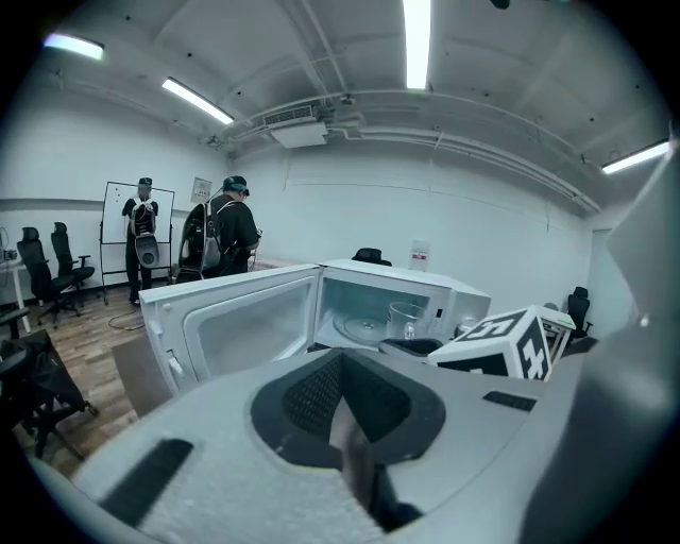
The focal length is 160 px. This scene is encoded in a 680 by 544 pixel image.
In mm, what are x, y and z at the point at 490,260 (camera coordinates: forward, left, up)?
(2024, -2403, 140)

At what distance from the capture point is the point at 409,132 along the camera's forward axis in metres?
1.681

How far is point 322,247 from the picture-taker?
108.27 inches

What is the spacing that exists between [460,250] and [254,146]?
15.187 feet

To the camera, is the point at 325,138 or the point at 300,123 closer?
the point at 300,123

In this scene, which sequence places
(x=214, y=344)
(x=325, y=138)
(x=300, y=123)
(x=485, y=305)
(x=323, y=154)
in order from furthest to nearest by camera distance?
(x=323, y=154), (x=325, y=138), (x=300, y=123), (x=485, y=305), (x=214, y=344)

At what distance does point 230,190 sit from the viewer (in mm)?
1058

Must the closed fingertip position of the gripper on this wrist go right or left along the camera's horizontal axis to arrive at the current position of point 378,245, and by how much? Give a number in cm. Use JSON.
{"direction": "right", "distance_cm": 60.1}

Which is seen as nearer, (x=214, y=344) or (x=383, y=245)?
(x=214, y=344)

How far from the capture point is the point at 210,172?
2741 millimetres

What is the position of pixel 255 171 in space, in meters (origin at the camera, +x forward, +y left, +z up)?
(2.995, 1.876, 2.174)

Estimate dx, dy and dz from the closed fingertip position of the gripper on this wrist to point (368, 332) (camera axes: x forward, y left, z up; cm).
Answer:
(38.7, -8.2, -15.0)

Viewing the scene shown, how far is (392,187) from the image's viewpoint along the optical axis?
2.346 metres

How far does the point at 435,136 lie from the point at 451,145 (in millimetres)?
267

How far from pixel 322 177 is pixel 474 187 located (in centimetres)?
258.5

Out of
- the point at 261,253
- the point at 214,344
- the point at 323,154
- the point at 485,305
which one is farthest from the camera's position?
the point at 261,253

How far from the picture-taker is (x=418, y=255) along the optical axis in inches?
87.93

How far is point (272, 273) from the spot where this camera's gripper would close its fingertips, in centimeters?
19.6

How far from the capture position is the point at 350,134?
6.725ft

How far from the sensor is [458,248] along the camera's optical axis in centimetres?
215.8

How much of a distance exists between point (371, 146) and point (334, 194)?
1100 mm

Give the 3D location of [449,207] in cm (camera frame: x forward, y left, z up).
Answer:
(213.3, -170.7, 96.7)

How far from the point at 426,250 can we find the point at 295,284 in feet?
7.722

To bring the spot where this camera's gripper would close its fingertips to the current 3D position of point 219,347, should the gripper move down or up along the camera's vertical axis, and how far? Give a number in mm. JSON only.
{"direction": "down", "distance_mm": 54}

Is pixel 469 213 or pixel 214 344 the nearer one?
pixel 214 344

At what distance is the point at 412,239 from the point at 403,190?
79.9 cm

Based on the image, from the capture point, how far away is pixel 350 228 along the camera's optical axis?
8.506ft
